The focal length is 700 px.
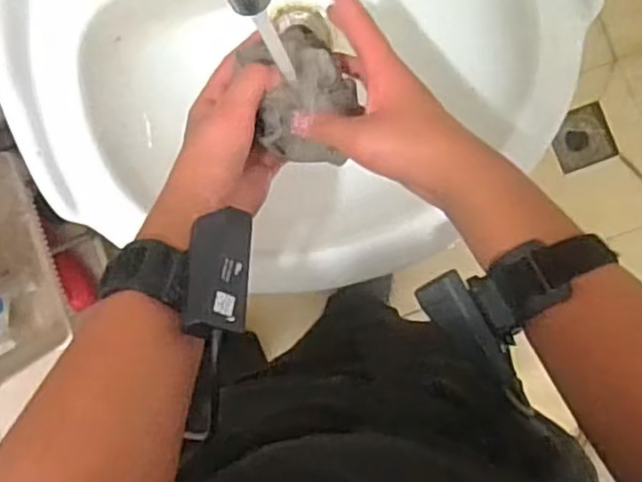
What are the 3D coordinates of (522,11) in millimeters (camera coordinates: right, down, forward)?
(158, -182, 539)

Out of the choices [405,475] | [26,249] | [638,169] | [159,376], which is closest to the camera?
[405,475]

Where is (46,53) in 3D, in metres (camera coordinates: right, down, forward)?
(-0.221, -0.151, 0.537)

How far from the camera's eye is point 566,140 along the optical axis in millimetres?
1294

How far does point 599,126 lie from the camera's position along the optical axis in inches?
49.75

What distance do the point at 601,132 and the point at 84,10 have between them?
3.297 ft

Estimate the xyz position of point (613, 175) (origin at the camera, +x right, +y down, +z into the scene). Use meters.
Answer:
(0.515, -0.121, 1.255)

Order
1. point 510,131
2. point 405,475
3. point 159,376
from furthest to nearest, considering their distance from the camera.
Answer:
point 510,131, point 159,376, point 405,475

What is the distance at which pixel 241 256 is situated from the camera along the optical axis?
385 mm

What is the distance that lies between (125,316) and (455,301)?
189 mm

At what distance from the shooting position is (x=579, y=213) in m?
1.245

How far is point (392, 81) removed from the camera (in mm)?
438

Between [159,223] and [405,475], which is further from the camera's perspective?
[159,223]

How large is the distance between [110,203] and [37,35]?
14.7 centimetres

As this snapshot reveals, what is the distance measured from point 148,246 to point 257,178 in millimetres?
112

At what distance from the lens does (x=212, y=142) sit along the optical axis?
0.443 meters

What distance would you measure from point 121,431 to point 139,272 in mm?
95

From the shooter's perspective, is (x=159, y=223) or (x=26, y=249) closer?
(x=159, y=223)

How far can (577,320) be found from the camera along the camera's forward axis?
1.217ft

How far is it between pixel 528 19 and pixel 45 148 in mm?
396

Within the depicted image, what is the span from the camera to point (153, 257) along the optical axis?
0.397 m

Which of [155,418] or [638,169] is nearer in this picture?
[155,418]

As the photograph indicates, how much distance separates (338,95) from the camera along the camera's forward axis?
0.468 meters
